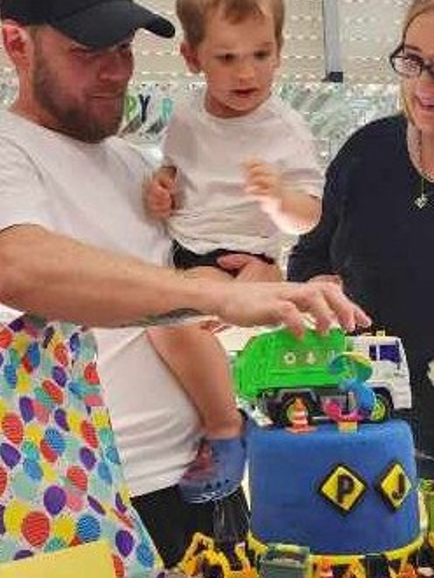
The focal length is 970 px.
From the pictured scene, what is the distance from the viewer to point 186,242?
1775 millimetres

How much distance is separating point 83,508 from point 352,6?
415 centimetres

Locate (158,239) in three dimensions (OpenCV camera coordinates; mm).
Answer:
(-101, -86, 1691)

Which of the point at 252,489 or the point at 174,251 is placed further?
the point at 174,251

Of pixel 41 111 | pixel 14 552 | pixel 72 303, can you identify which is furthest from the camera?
pixel 41 111

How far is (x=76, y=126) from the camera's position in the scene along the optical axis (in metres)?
1.55

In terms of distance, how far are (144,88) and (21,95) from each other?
2558mm

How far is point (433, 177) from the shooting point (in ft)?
5.74

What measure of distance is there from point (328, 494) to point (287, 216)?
0.88 m

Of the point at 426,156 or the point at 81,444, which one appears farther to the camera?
the point at 426,156

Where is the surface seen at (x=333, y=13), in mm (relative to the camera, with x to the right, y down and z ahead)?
(550, -1296, 4673)

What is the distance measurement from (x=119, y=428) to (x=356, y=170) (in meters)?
0.68

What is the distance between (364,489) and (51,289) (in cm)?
46

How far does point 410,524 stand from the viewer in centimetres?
99

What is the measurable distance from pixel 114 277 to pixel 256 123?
0.86m

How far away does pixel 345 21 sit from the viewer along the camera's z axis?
15.5ft

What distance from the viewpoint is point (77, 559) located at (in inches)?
37.7

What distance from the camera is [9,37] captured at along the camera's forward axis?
154 cm

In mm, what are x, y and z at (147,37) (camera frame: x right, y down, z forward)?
(-310, -1125, 4457)

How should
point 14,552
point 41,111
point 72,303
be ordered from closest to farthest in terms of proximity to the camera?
point 14,552 → point 72,303 → point 41,111

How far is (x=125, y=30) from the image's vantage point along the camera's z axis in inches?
57.8

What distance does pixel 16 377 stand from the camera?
101 centimetres

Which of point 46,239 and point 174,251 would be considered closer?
point 46,239
